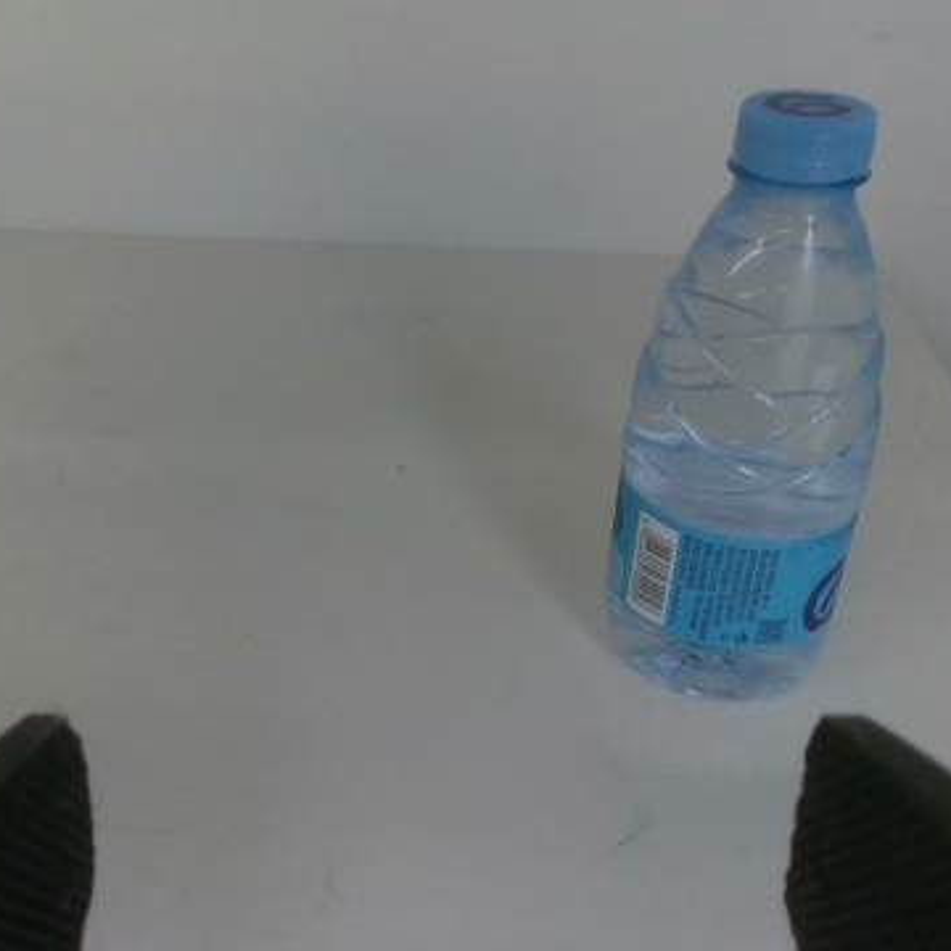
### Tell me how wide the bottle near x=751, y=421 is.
~6.1 cm

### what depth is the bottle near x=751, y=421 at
~29.9 cm

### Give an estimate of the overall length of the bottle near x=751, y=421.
~16.2 cm

